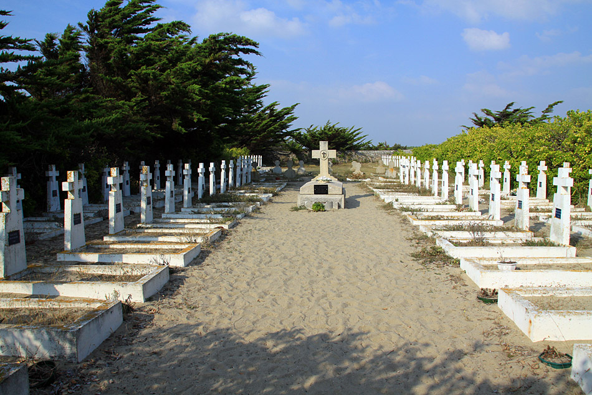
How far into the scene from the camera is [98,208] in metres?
11.9

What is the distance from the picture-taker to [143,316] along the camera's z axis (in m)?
4.71

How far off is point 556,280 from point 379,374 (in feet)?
11.0

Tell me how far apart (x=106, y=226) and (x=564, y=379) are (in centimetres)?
995

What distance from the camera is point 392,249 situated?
792 centimetres

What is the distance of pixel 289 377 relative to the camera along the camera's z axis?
11.6 ft

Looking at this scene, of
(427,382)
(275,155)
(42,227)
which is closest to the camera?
(427,382)

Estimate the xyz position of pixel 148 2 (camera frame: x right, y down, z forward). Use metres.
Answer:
(-6.46, -8.56, 17.56)

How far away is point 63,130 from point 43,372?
775 centimetres

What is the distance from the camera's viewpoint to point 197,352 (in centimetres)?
392

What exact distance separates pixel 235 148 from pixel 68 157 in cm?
2166

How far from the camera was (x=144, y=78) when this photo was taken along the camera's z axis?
51.4ft

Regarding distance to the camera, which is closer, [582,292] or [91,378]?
[91,378]

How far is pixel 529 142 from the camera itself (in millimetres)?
15445

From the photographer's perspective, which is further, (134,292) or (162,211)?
(162,211)

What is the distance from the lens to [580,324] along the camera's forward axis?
3.89m

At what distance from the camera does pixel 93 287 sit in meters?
5.11

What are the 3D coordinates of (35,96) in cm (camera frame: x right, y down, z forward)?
(-781, -302, 1198)

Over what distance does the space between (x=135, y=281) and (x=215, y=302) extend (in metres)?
1.11

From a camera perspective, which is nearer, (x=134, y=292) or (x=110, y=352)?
(x=110, y=352)

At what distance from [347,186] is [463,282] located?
17.5 m

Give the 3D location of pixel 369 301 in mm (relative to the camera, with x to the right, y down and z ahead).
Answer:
(962, 1359, 5262)

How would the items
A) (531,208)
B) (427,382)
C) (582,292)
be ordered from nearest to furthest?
(427,382)
(582,292)
(531,208)
